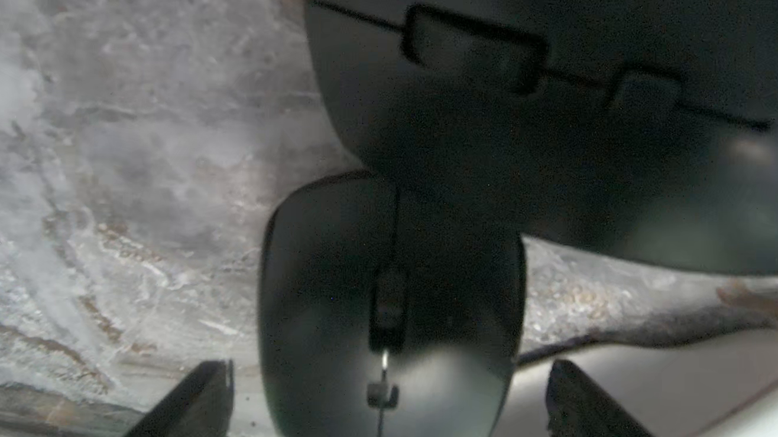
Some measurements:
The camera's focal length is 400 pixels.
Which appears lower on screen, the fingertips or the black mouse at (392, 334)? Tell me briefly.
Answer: The fingertips are lower in the image.
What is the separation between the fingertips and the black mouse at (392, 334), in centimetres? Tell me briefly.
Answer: Roughly 2.6 cm.
